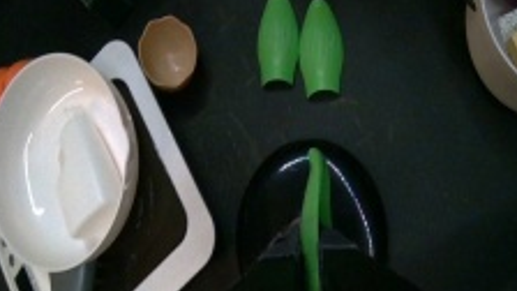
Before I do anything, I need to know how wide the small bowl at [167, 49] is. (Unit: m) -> 0.045 meters
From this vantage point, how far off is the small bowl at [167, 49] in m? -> 0.295 meters
